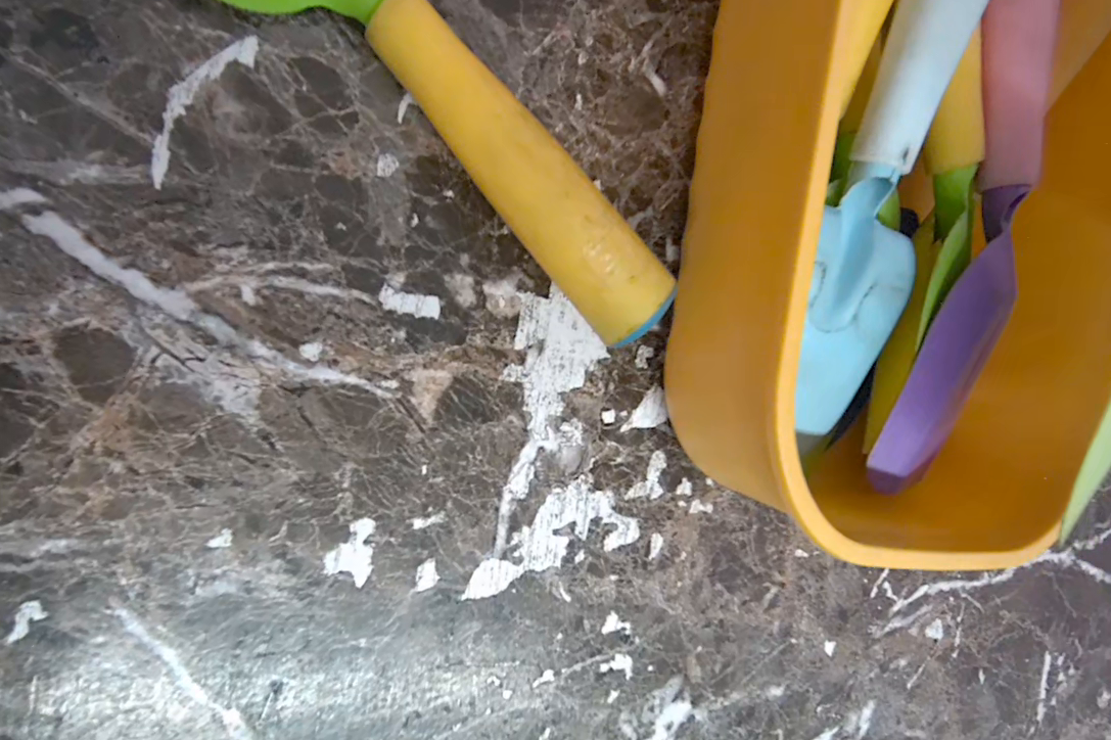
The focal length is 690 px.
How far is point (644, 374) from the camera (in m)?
0.234
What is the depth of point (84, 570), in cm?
17.0
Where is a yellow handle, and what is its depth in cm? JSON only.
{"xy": [541, 191], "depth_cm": 17.7}
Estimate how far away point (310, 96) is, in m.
0.177
